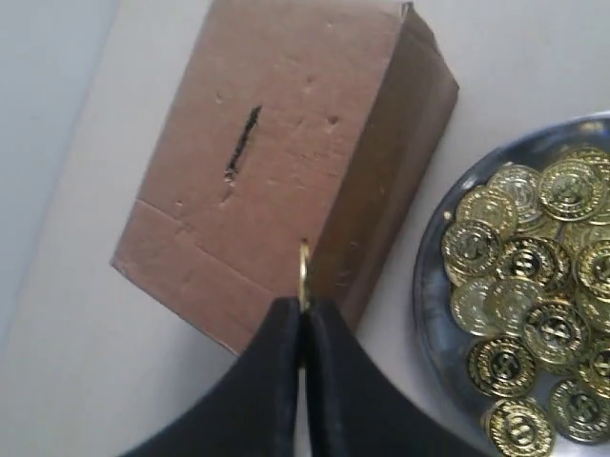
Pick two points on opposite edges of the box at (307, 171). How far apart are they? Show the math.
Real size ≈ 16.3 cm
Edge pixels: (168, 114), (405, 212)
Size in the image = √((405 - 168)² + (212 - 114)²) = 256 px
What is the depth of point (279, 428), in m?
0.064
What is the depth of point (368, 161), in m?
0.238
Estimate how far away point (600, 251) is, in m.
0.249
